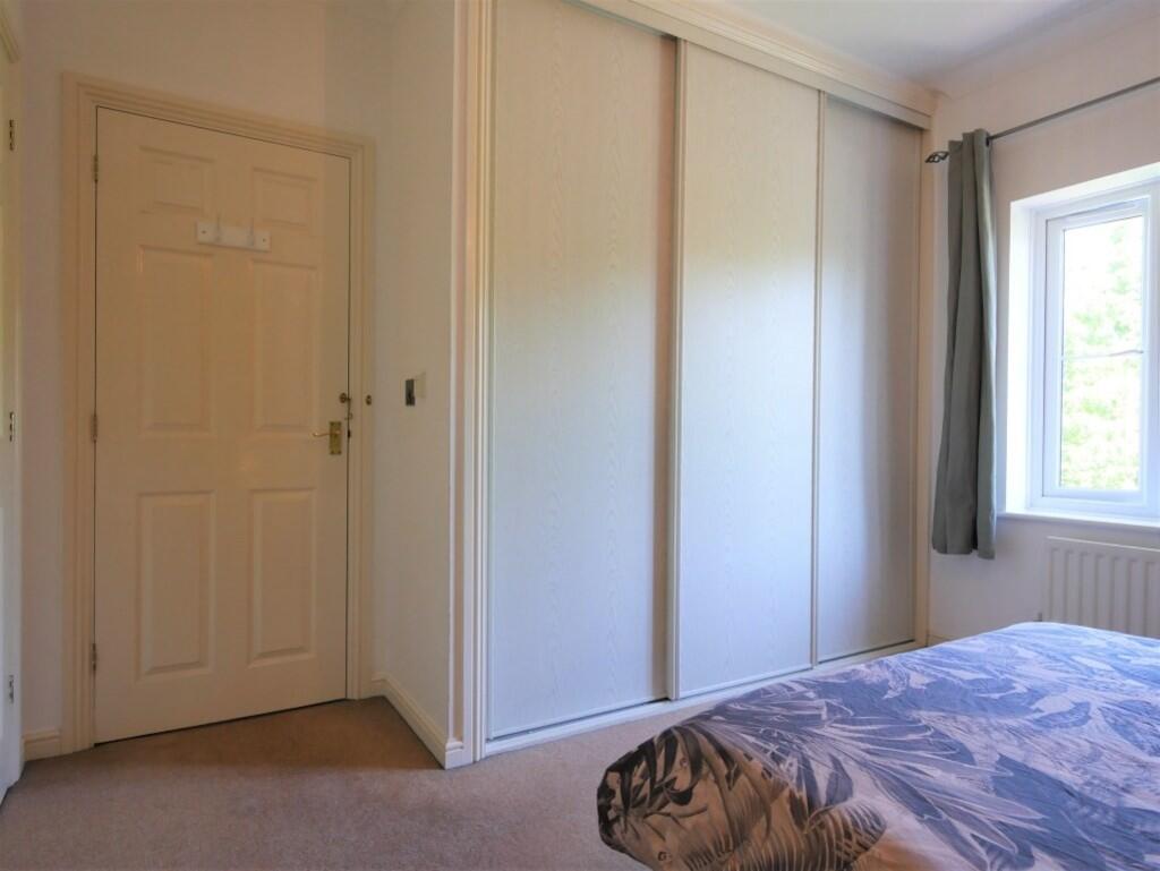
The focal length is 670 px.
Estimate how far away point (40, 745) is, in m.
2.04
